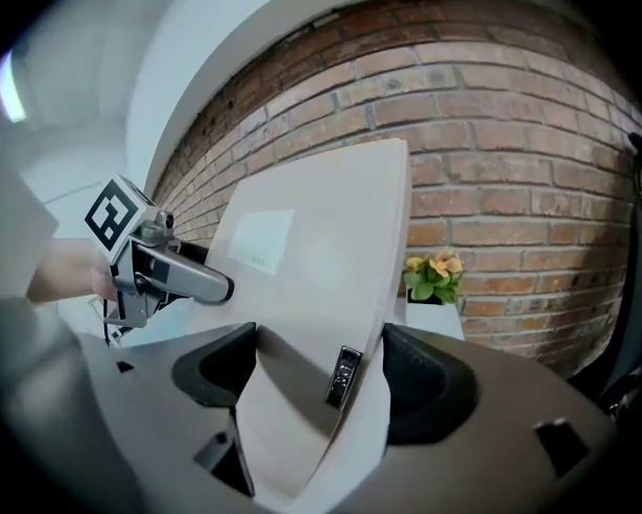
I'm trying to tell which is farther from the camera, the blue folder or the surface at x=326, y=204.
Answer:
can't see any blue folder
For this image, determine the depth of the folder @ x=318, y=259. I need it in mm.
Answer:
81 mm
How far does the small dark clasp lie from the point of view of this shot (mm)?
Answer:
61 mm
